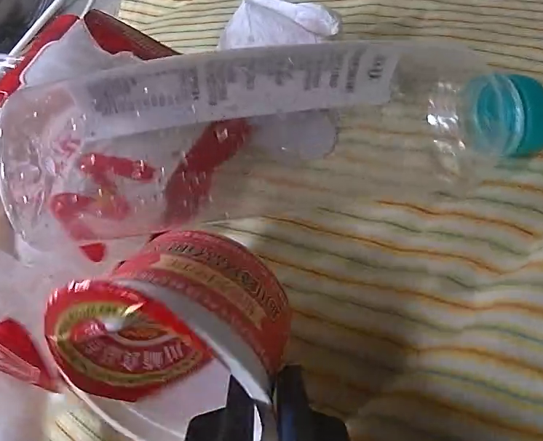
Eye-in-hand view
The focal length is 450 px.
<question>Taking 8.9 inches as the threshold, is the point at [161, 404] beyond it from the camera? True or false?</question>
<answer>False</answer>
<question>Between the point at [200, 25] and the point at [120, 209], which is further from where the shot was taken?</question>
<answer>point at [200, 25]</answer>
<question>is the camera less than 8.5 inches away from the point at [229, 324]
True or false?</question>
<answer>True</answer>
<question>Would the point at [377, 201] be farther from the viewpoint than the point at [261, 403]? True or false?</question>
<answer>True</answer>
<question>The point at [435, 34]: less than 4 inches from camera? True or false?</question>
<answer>False</answer>
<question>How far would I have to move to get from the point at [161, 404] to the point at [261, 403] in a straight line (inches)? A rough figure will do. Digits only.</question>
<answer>2</answer>
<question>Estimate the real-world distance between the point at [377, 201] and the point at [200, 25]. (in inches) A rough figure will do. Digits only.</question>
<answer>9</answer>
